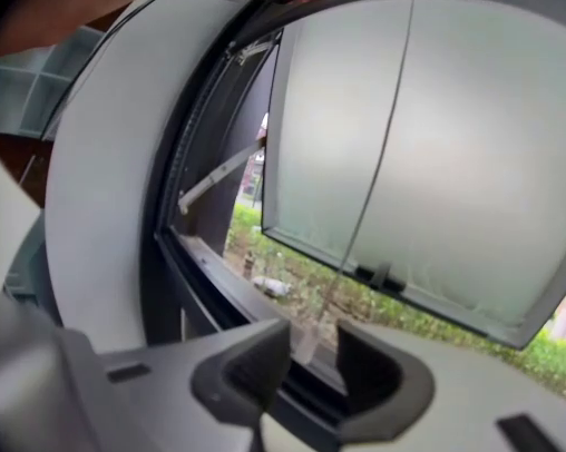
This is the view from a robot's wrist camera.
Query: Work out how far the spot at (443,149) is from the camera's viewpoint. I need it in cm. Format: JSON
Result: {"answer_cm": 21.2}
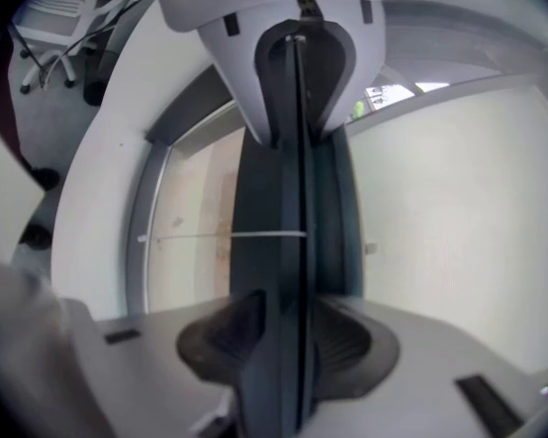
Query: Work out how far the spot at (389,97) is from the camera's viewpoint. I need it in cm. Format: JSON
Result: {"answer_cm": 29.5}
